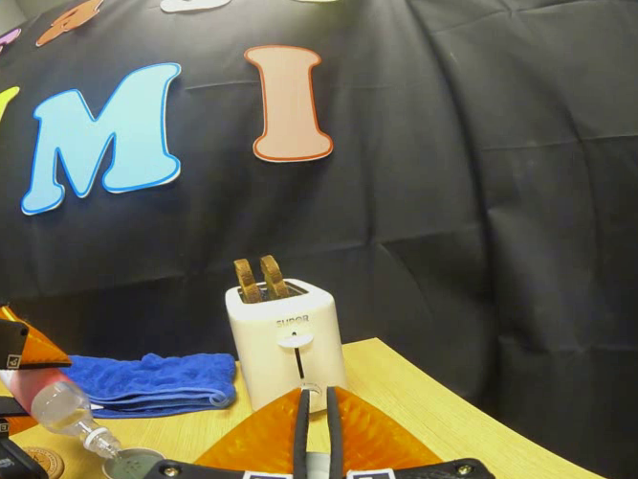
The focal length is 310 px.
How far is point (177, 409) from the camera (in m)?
0.337
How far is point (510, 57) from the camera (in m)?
0.386
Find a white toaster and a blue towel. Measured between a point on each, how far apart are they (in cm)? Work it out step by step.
White toaster: pixel (285, 329), depth ≈ 31.4 cm
Blue towel: pixel (157, 386), depth ≈ 36.0 cm
Gap in the image plane ≈ 22.7 cm
Depth gap = 36.0 − 31.4 = 4.6 cm
Straight-line distance = √(gap in the image plane² + depth gap²) = √(22.7² + 4.6²) = 23.2 cm
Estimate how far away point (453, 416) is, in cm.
27.1
